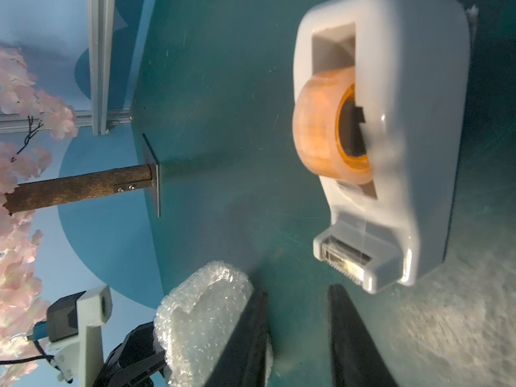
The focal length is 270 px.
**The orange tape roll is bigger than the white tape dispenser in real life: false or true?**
false

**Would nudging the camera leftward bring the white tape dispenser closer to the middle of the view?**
no

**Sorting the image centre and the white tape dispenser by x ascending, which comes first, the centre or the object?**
the centre

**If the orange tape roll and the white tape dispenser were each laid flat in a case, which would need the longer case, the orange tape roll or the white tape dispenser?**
the white tape dispenser

